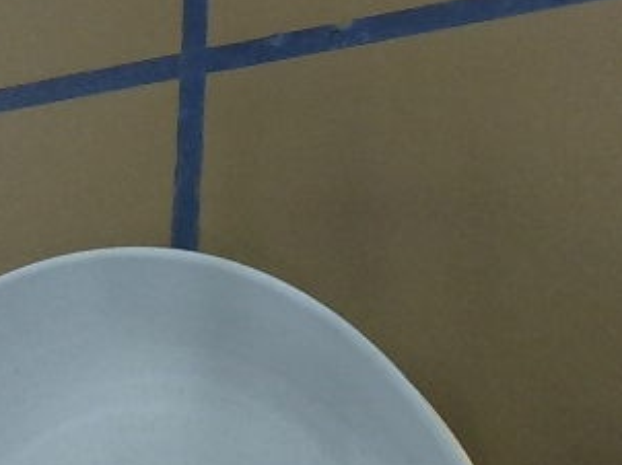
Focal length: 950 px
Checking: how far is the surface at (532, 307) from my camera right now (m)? 0.261 meters.
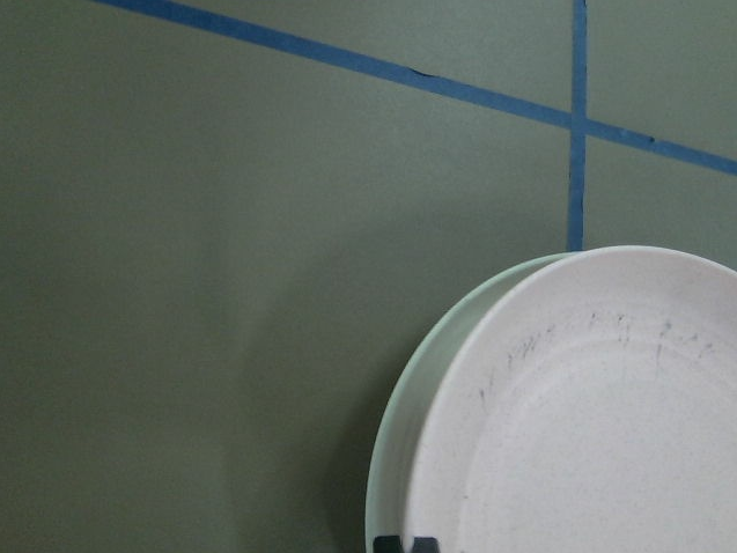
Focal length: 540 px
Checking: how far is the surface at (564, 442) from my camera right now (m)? 0.219 meters.
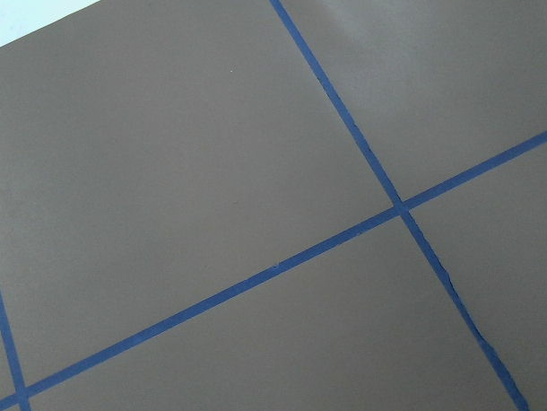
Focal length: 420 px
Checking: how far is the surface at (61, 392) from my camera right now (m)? 0.386 meters.
